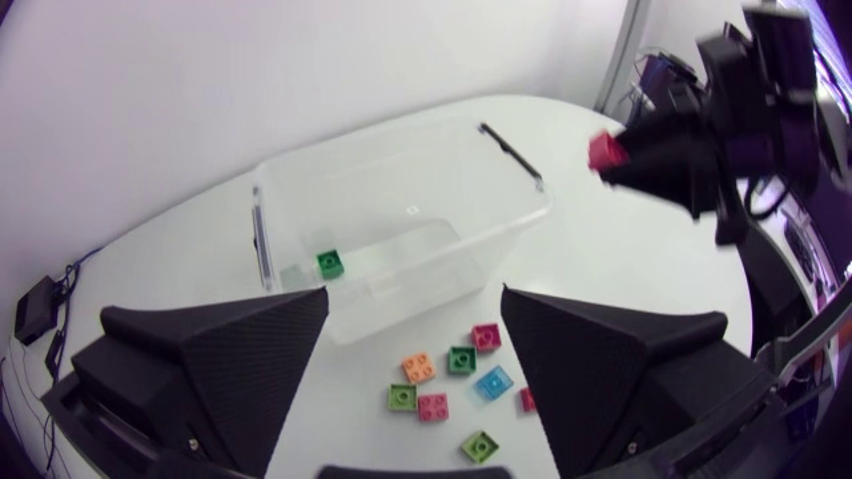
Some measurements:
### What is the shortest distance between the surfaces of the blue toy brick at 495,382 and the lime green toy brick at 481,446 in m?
About 0.041 metres

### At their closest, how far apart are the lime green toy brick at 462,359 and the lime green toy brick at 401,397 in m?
About 0.043 metres

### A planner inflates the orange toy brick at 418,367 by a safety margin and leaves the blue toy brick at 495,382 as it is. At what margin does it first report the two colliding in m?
About 0.048 metres

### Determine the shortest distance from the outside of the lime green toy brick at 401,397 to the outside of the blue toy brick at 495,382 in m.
About 0.067 metres

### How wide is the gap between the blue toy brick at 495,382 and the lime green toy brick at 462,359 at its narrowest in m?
About 0.012 metres

